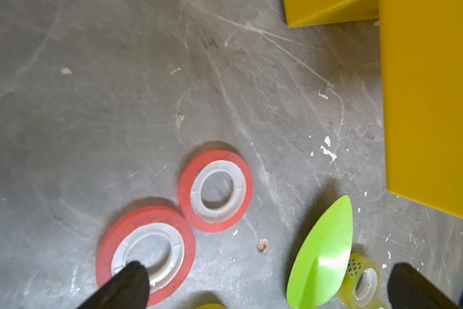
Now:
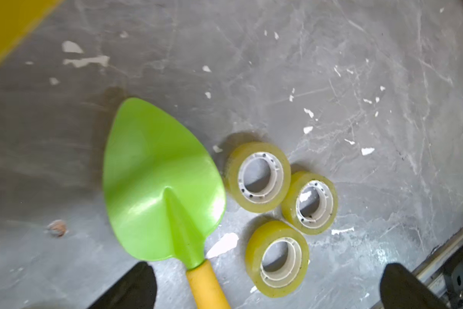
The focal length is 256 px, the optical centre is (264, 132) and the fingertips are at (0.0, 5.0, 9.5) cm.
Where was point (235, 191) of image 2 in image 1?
[348, 287]
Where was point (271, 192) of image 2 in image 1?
[364, 299]
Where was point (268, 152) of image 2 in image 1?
[373, 269]
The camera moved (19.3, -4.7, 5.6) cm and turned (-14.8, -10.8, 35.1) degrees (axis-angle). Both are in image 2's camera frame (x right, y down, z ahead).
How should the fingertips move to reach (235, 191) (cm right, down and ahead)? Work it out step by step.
Same point in image 1: (348, 287)
Lens distortion: small
With the camera's turn undone = (348, 287) rotated by (14.8, 10.8, -35.1) degrees = (452, 133)
Shift in x = 452 − 235 = 217 px
Pixels from centre = 452 − 264 = 188 px
Depth = (focal length × move right − pixels from centre × move ahead) ÷ shift = (256 × 19.3 − 188 × 5.6) ÷ 217 = (4940.8 − 1052.8) ÷ 217 = 3888 ÷ 217 = 17.9 cm
Right of the camera ≈ -2.0 cm
Down from the camera ≈ 3.9 cm
Offset = (right, down, depth) − fingertips = (-2.0, 3.9, 17.9) − (0.0, 5.0, 9.5) = (-2.0, -1.1, 8.4) cm
Between the fingers? no
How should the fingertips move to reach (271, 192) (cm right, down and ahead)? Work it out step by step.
Same point in image 1: (364, 299)
Lens distortion: small
With the camera's turn undone = (364, 299) rotated by (14.8, 10.8, -35.1) degrees = (473, 134)
Shift in x = 473 − 271 = 202 px
Pixels from centre = 473 − 264 = 209 px
Depth = (focal length × move right − pixels from centre × move ahead) ÷ shift = (256 × 19.3 − 209 × 5.6) ÷ 202 = (4940.8 − 1170.4) ÷ 202 = 3770.4 ÷ 202 = 18.7 cm
Right of the camera ≈ 0.5 cm
Down from the camera ≈ 4.1 cm
Offset = (right, down, depth) − fingertips = (0.5, 4.1, 18.7) − (0.0, 5.0, 9.5) = (0.5, -0.9, 9.2) cm
Between the fingers? no
